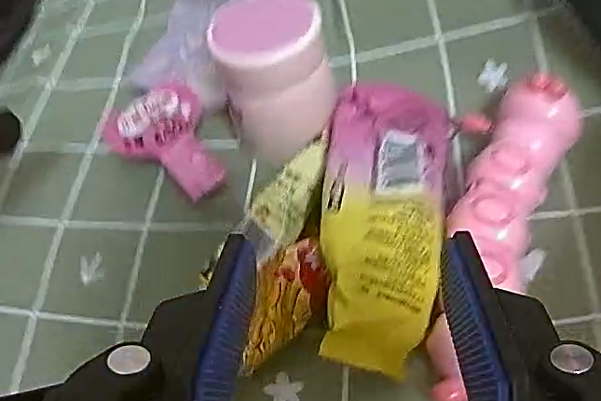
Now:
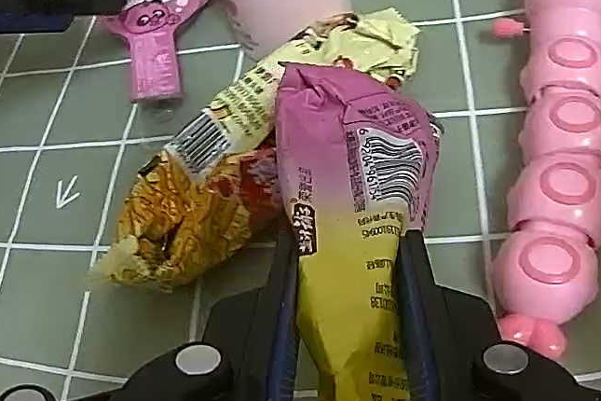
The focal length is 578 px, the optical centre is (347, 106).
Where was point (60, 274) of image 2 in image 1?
[87, 345]
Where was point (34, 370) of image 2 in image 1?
out of view
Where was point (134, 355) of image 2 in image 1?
out of view
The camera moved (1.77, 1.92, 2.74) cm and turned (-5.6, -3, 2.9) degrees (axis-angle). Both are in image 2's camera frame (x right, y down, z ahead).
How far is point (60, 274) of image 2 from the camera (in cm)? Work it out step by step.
Same point in image 1: (87, 345)
Lens distortion: too large to triangulate
Depth ≈ 19.5 cm
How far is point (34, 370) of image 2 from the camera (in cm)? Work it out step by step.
Same point in image 1: out of view, so can't triangulate
Depth ≈ 17.0 cm
